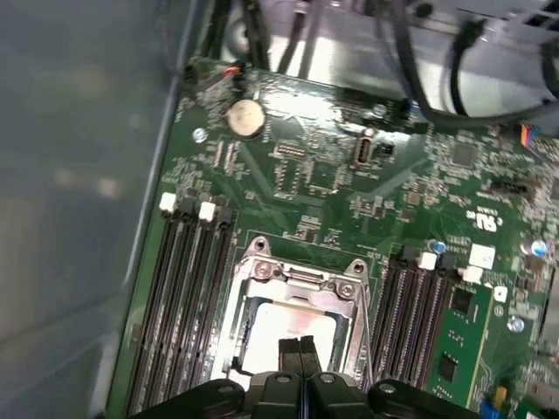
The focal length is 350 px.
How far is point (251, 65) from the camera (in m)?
0.207
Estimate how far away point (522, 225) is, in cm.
19.2
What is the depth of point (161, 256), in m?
0.188
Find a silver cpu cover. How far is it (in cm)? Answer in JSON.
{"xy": [280, 298], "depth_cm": 18.4}
